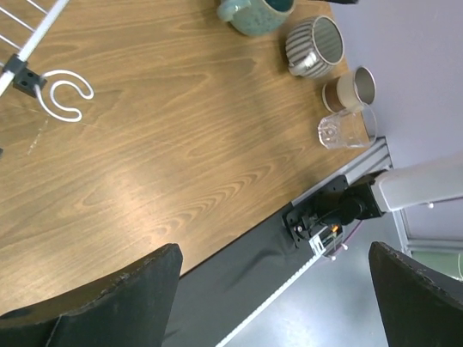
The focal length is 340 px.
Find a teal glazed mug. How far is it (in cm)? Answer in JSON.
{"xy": [254, 17], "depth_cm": 49.9}
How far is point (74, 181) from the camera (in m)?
0.381
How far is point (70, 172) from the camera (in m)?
0.379
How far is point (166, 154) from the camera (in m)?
0.459
